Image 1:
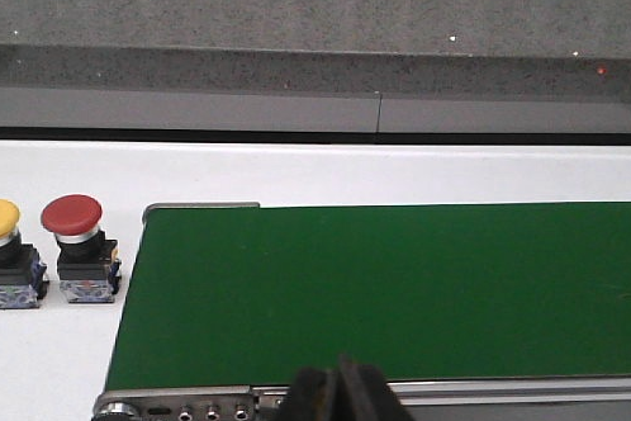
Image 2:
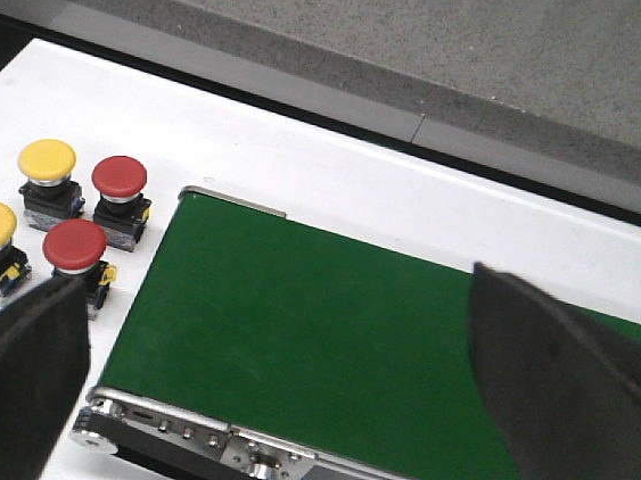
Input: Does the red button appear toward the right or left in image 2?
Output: left
